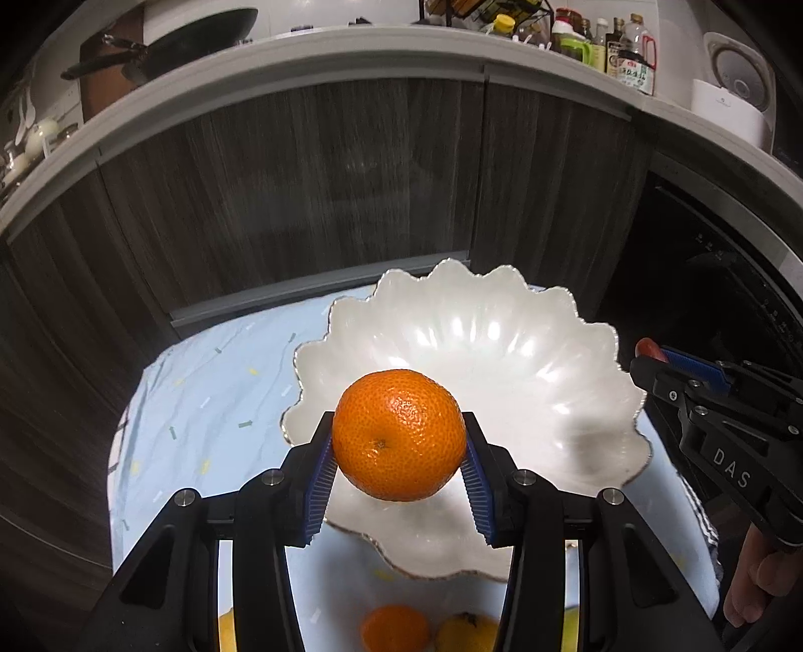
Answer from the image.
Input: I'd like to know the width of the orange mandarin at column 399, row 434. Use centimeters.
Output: 4.3 cm
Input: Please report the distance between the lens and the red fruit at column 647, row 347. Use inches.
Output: 5.4 in
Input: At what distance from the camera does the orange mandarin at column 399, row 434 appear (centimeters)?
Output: 8.7 cm
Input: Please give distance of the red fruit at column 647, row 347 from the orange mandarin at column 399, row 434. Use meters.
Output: 0.155 m
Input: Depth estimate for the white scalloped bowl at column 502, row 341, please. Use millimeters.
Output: 300 mm
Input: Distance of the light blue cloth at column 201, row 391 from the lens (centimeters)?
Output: 28.1 cm
